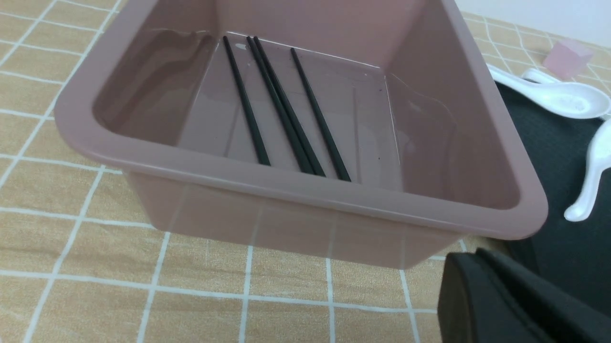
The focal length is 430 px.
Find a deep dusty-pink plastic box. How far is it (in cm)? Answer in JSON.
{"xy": [306, 200], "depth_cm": 18.3}
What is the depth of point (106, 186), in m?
0.268
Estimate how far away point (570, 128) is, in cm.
44.8
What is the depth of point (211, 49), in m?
0.395
